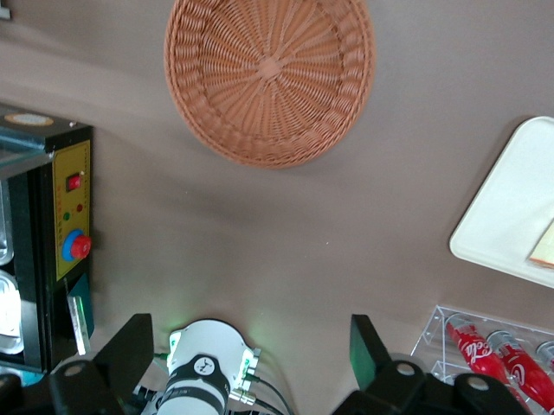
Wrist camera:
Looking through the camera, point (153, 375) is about 80.3 cm away.
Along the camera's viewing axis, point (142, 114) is 55.9 cm out.
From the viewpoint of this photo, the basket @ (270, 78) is 51.0 cm away.
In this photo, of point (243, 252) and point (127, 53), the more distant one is point (243, 252).
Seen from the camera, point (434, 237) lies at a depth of 61.3 cm.
